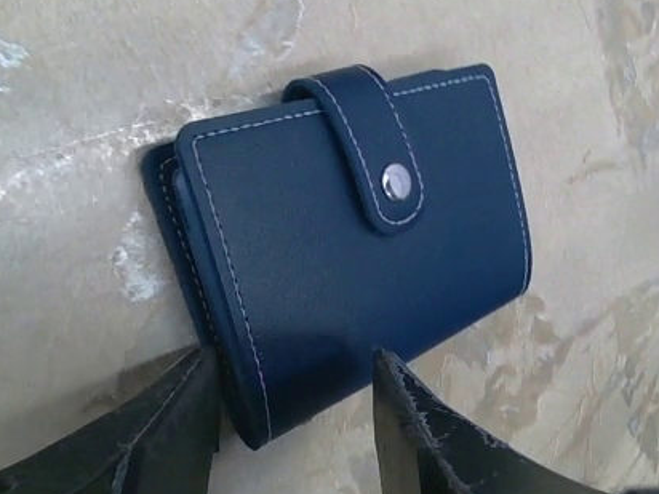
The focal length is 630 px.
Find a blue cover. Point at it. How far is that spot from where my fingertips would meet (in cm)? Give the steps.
Where the fingertips would meet: at (292, 367), depth ≈ 14.8 cm
Blue cover: at (307, 270), depth ≈ 14.7 cm
Forward = object depth − fingertip depth = 14.7 − 14.8 = -0.1 cm
Right of the fingertips ≈ 0.4 cm
Down from the fingertips ≈ -2.3 cm
Total distance = √(forward² + right² + down²) = √((-0.1)² + 0.4² + (-2.3)²) = 2.3 cm
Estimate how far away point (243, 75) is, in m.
0.16
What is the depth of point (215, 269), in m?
0.14
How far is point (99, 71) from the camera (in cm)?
13.7
